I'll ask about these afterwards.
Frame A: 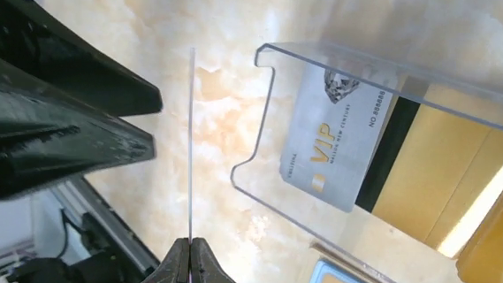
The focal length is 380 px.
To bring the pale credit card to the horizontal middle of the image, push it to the left.
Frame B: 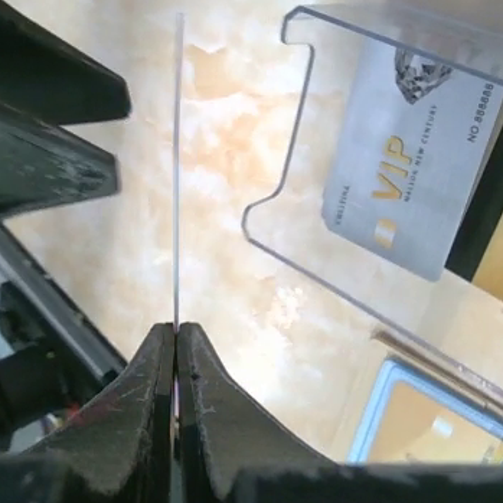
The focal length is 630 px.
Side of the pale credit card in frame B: right.
